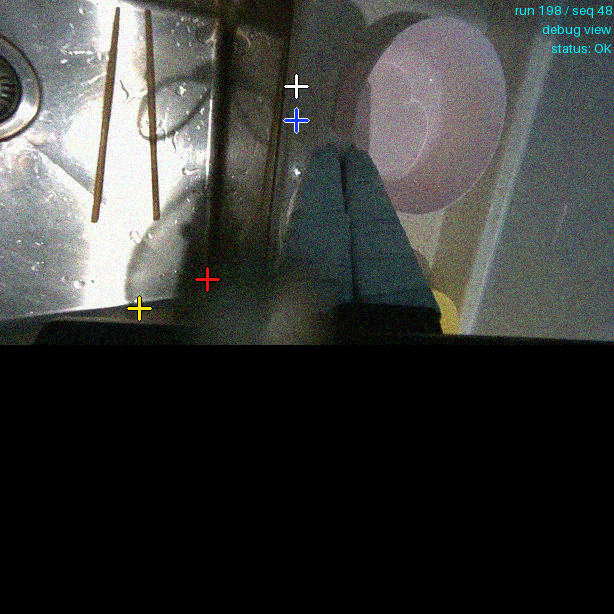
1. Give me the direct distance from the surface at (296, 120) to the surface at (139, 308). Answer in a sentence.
A string stretched from the surface at (296, 120) to the surface at (139, 308) would measure 378mm.
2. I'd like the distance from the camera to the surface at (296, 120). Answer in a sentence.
Measured from the camera, the surface at (296, 120) is 218mm away.
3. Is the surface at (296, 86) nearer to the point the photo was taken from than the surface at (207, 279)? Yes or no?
Yes.
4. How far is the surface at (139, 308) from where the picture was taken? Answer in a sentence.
The distance between the lens and the surface at (139, 308) is 423mm.
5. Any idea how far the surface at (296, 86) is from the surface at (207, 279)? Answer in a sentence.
The segment joining the surface at (296, 86) and the surface at (207, 279) has a length of 345mm.
